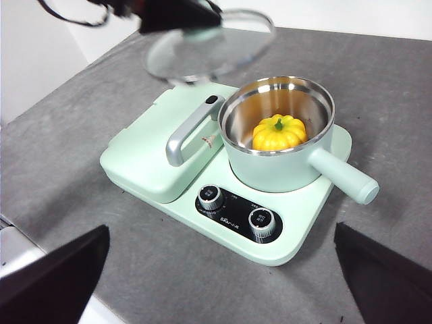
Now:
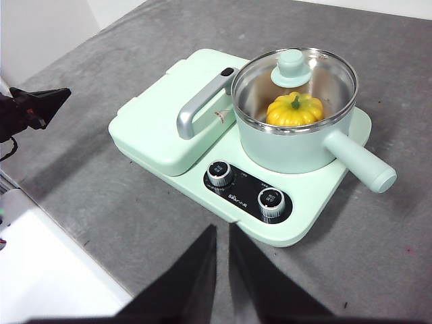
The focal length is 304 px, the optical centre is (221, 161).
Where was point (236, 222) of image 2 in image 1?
[229, 244]
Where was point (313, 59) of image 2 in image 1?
[291, 83]
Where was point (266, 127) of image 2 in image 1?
[252, 150]
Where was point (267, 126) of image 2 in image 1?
[254, 149]
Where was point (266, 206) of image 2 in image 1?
[258, 226]
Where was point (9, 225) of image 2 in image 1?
[4, 264]
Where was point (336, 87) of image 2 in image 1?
[315, 108]
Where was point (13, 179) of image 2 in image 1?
[7, 217]
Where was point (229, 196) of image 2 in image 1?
[221, 218]
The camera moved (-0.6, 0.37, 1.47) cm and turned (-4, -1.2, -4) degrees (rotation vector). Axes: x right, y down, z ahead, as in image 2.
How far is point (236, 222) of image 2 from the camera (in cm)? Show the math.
In image 1: (229, 244)
Lens distortion: small
With the camera's turn undone = (229, 244) rotated by (4, 1.2, 4) degrees = (230, 222)
Disparity in x = 230 - 236 = -6 px, too small to triangulate
Estimated depth ≈ 38.7 cm
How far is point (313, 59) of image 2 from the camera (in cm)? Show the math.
In image 1: (291, 83)
Lens distortion: small
With the camera's turn undone = (291, 83) rotated by (4, 1.2, 4) degrees = (305, 65)
Disparity in x = 305 - 313 = -8 px, too small to triangulate
Estimated depth ≈ 40.9 cm
